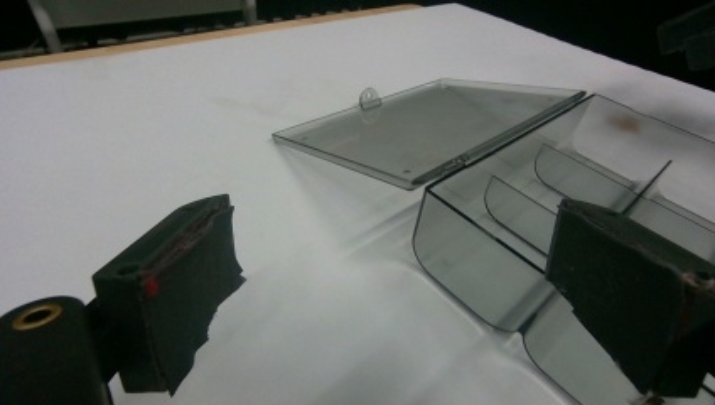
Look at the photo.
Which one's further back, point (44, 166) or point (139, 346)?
point (44, 166)

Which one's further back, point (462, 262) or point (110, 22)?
point (110, 22)

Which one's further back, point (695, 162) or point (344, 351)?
point (695, 162)

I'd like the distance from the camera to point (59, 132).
232 mm

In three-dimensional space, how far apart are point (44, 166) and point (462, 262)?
233 mm

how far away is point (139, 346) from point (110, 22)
1776 mm

